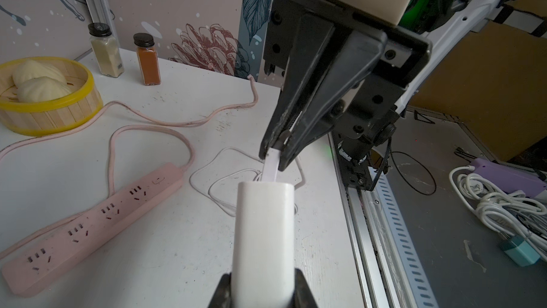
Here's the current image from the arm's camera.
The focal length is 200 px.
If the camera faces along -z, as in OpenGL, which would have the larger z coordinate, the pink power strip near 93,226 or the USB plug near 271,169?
The USB plug
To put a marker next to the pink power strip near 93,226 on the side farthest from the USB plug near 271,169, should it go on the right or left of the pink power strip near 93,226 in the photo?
Left
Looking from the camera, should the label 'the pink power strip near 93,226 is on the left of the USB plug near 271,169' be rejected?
No
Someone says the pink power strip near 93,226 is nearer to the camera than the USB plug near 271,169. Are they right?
No
